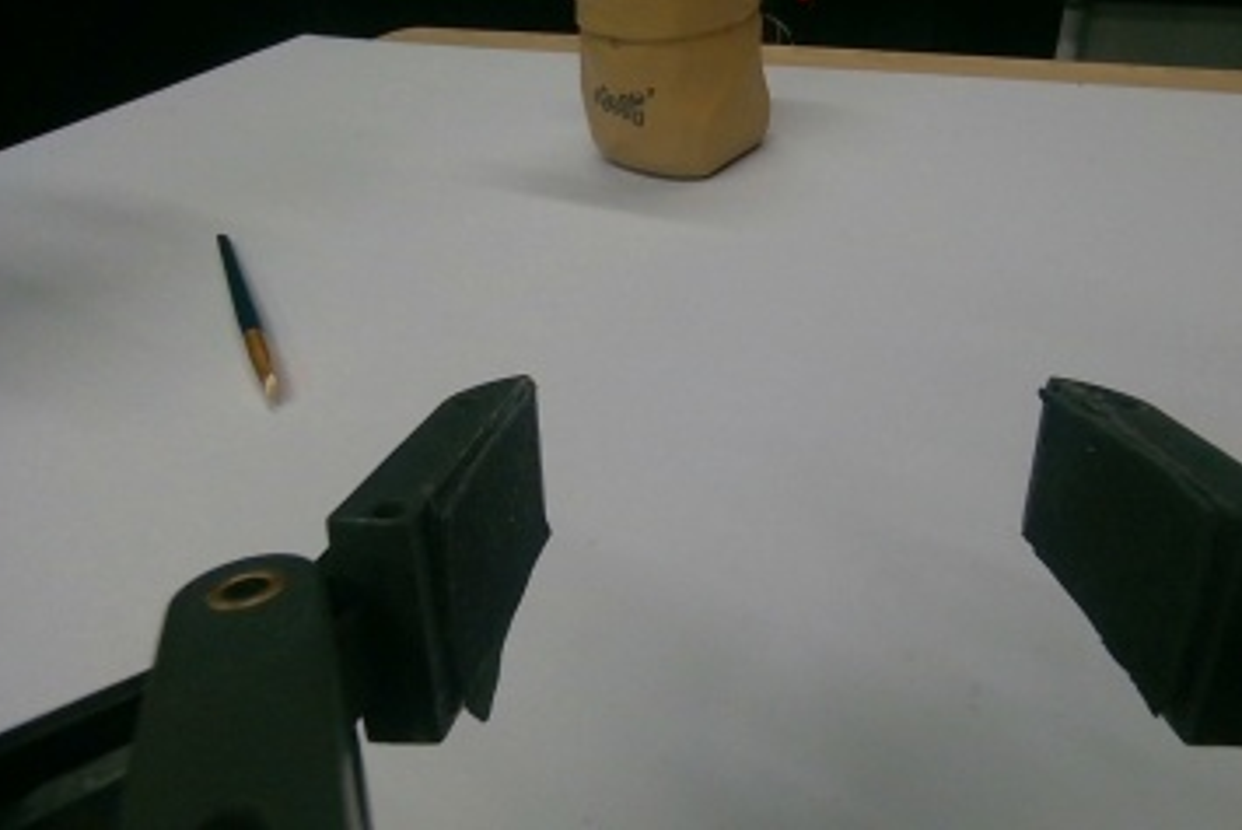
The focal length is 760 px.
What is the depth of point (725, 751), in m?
0.144
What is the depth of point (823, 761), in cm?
14.0
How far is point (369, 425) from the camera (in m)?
0.231
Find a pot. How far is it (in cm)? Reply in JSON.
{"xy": [676, 96], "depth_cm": 30.5}
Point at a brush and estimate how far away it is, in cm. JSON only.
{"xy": [250, 313], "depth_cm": 28.1}
